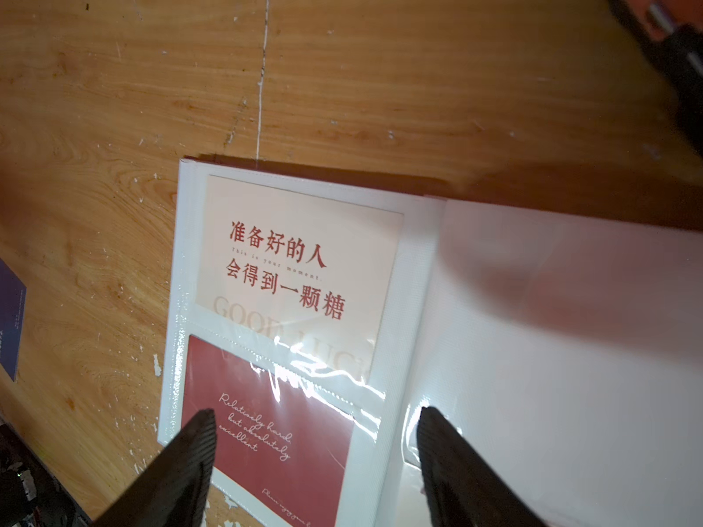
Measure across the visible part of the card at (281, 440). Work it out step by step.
Physical size ≈ 14.7 cm
Edge pixels: (186, 369), (341, 486)
Size in pixels = √((341 - 186)² + (486 - 369)²) = 194 px
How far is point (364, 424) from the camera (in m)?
0.174
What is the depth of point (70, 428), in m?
0.362
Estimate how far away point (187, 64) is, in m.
0.235
